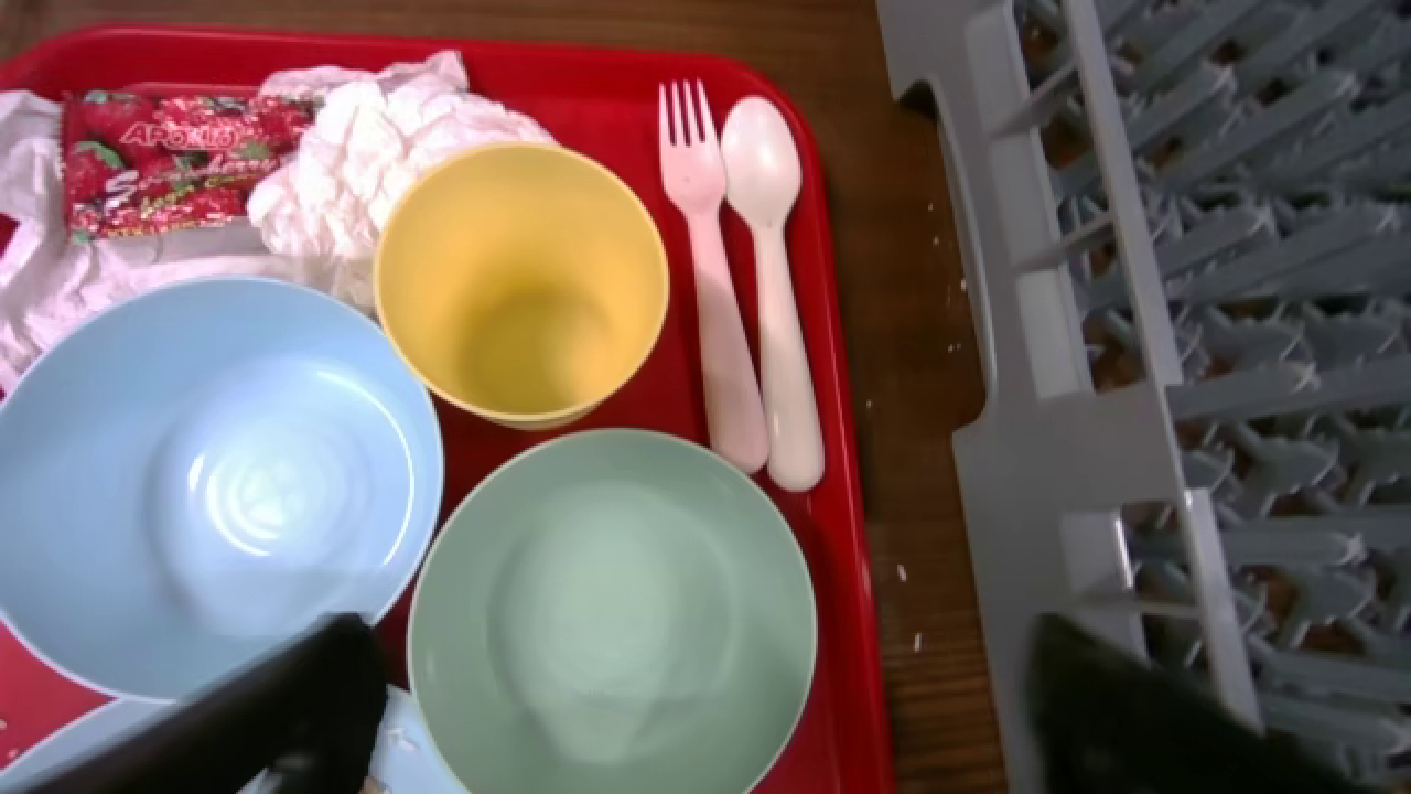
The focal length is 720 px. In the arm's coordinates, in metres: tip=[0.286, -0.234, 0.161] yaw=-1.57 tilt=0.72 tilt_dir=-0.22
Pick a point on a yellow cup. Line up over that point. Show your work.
Yellow cup: at (521, 276)
Spot straight below the gripper: (613, 603)
Gap right in the image: about -0.039 m
Gap up in the image: about 0.113 m
Image right, in the arm's axes = (cos(yaw), sin(yaw)) = (cos(-1.57), sin(-1.57)) = (0.001, -1.000)
Image up, in the arm's axes = (-sin(yaw), cos(yaw)) = (1.000, 0.001)
Move = gap right * image right + gap up * image up = -0.039 * (0.001, -1.000) + 0.113 * (1.000, 0.001) = (0.113, 0.039) m
Target = tip + move = (0.286, -0.234) + (0.113, 0.039) = (0.399, -0.195) m
Length of the move = sqrt(0.113^2 + 0.039^2) = 0.120 m
Lined up already (within 0.02 m)? 0.120 >= 0.02, so no
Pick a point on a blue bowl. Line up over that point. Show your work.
Blue bowl: at (223, 470)
Spot straight below the gripper: (613, 603)
Gap right in the image: about -0.133 m
Gap up in the image: about 0.041 m
Image right, in the arm's axes = (cos(yaw), sin(yaw)) = (cos(-1.57), sin(-1.57)) = (0.001, -1.000)
Image up, in the arm's axes = (-sin(yaw), cos(yaw)) = (1.000, 0.001)
Move = gap right * image right + gap up * image up = -0.133 * (0.001, -1.000) + 0.041 * (1.000, 0.001) = (0.041, 0.133) m
Target = tip + move = (0.286, -0.234) + (0.041, 0.133) = (0.327, -0.101) m
Length of the move = sqrt(0.041^2 + 0.133^2) = 0.139 m
Lined up already (within 0.02 m)? 0.139 >= 0.02, so no
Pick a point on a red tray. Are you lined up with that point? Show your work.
Red tray: at (585, 89)
Spot straight below the gripper: (613, 603)
Gap right in the image: about -0.021 m
Gap up in the image: about 0.201 m
Image right, in the arm's axes = (cos(yaw), sin(yaw)) = (cos(-1.57), sin(-1.57)) = (0.001, -1.000)
Image up, in the arm's axes = (-sin(yaw), cos(yaw)) = (1.000, 0.001)
Move = gap right * image right + gap up * image up = -0.021 * (0.001, -1.000) + 0.201 * (1.000, 0.001) = (0.201, 0.021) m
Target = tip + move = (0.286, -0.234) + (0.201, 0.021) = (0.487, -0.213) m
Length of the move = sqrt(0.201^2 + 0.021^2) = 0.202 m
Lined up (within 0.02 m)? 0.202 >= 0.02, so no
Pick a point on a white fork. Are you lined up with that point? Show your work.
White fork: at (693, 166)
Spot straight below the gripper: (613, 603)
Gap right in the image: about 0.024 m
Gap up in the image: about 0.170 m
Image right, in the arm's axes = (cos(yaw), sin(yaw)) = (cos(-1.57), sin(-1.57)) = (0.001, -1.000)
Image up, in the arm's axes = (-sin(yaw), cos(yaw)) = (1.000, 0.001)
Move = gap right * image right + gap up * image up = 0.024 * (0.001, -1.000) + 0.170 * (1.000, 0.001) = (0.170, -0.024) m
Target = tip + move = (0.286, -0.234) + (0.170, -0.024) = (0.456, -0.258) m
Length of the move = sqrt(0.170^2 + (-0.024)^2) = 0.172 m
Lined up (within 0.02 m)? 0.172 >= 0.02, so no
